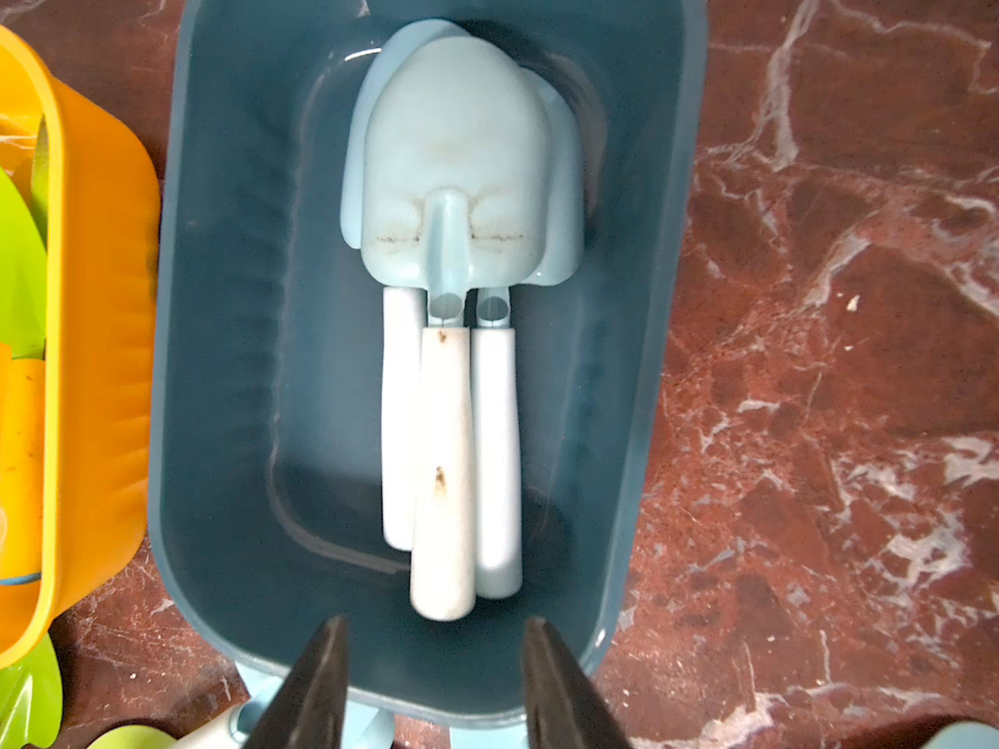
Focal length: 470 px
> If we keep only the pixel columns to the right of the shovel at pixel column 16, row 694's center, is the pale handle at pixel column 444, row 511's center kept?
yes
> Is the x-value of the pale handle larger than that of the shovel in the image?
yes
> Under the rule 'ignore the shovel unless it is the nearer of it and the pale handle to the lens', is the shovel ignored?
yes
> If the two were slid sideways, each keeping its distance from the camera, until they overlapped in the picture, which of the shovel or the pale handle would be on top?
the pale handle
